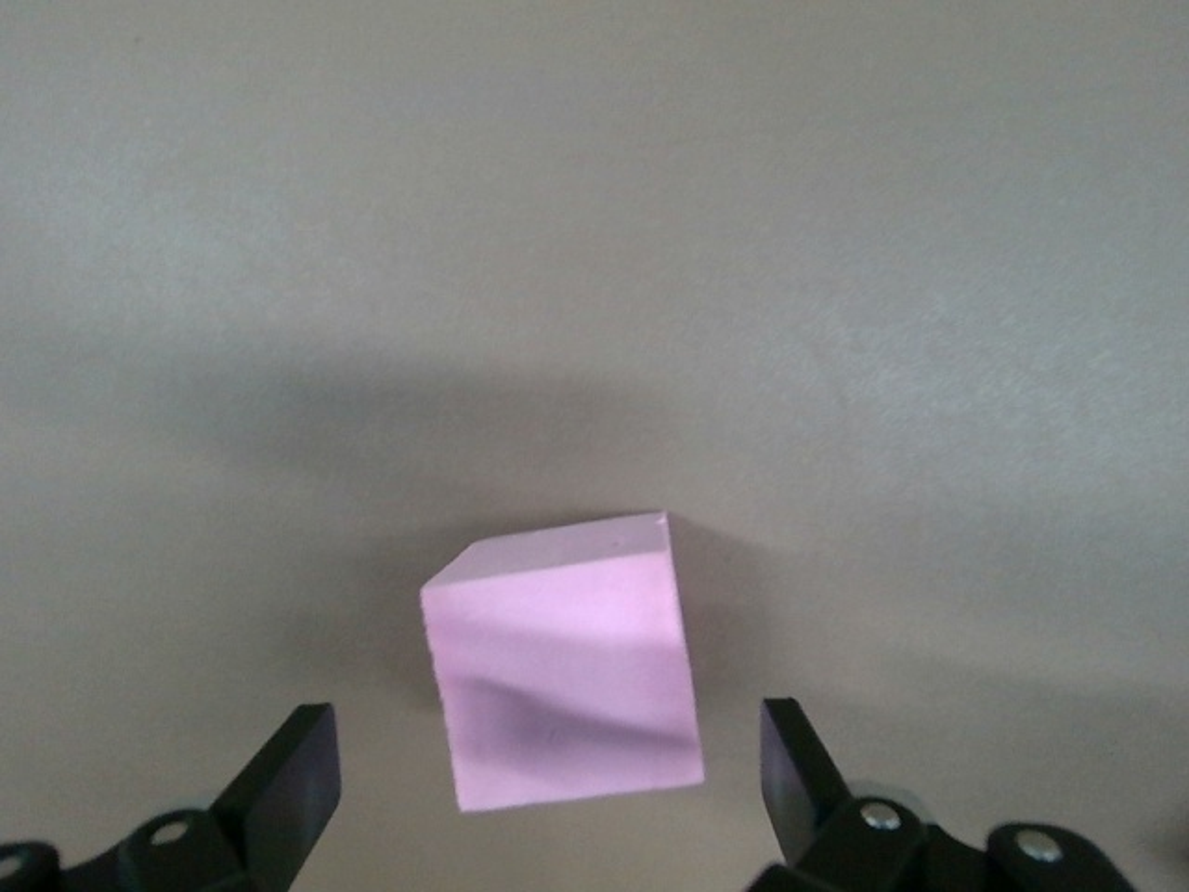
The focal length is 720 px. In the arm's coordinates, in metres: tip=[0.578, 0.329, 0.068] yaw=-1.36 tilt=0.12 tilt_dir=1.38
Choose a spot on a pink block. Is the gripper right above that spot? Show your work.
Pink block: at (550, 623)
Where the gripper would land: (559, 689)
Offset right in the picture ~ -0.003 m
Offset up in the picture ~ 0.017 m
Picture right, in the arm's axes = (cos(yaw), sin(yaw)) = (cos(-1.36), sin(-1.36)) = (0.209, -0.978)
Picture up, in the arm's axes = (-sin(yaw), cos(yaw)) = (0.978, 0.209)
Move = offset right * picture right + offset up * picture up = -0.003 * (0.209, -0.978) + 0.017 * (0.978, 0.209) = (0.016, 0.006) m
Goal = tip + move = (0.578, 0.329) + (0.016, 0.006) = (0.594, 0.335) m
Distance to move = sqrt(0.016**2 + 0.006**2) = 0.017 m
Lined up (within 0.02 m)? 0.017 < 0.02, so yes
